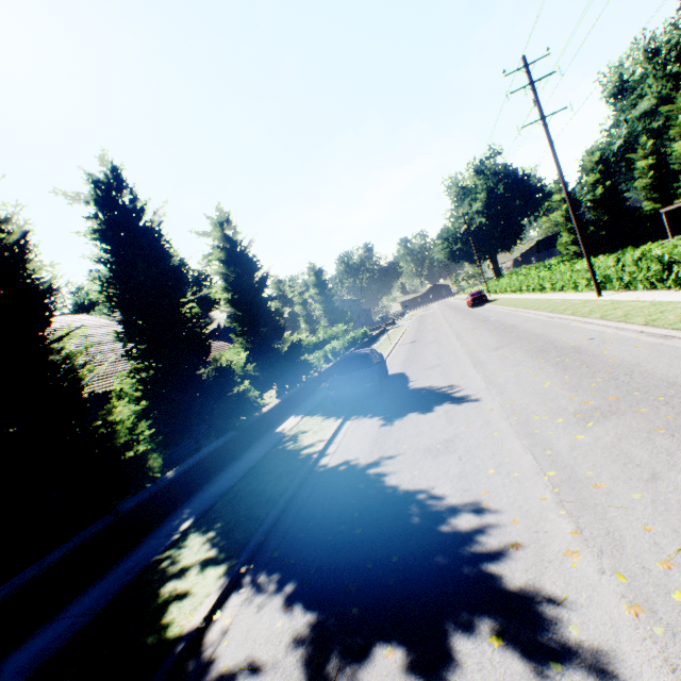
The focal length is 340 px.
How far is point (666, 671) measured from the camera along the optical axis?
7.41ft

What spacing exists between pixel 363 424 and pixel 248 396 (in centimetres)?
453

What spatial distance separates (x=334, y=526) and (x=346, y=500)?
26.9 inches

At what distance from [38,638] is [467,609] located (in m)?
6.04

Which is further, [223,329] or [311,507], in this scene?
[223,329]

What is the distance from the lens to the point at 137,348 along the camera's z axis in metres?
10.5

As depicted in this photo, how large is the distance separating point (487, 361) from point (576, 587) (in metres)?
9.72

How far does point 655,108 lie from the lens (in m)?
45.0

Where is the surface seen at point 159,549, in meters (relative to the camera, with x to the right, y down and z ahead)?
(-3.38, 3.89, 6.34)

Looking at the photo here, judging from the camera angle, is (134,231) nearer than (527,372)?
No

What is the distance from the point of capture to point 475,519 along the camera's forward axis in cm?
433

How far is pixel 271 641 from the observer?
3600mm

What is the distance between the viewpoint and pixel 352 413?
1155 cm

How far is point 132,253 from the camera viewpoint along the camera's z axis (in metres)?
11.5

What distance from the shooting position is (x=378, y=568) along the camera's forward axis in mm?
4082

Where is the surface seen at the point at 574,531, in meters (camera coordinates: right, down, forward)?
(2.49, 2.03, 3.63)

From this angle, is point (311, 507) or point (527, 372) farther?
point (527, 372)

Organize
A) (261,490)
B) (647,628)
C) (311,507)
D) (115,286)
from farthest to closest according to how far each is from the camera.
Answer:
1. (115,286)
2. (261,490)
3. (311,507)
4. (647,628)

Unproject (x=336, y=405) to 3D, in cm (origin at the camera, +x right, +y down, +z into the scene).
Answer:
(-14, 248, 1293)

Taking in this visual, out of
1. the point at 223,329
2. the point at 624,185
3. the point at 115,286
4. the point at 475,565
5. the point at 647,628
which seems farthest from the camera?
the point at 624,185

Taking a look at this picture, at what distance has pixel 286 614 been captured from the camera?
153 inches

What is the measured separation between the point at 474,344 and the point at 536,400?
928cm

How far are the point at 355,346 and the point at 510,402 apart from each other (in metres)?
22.6
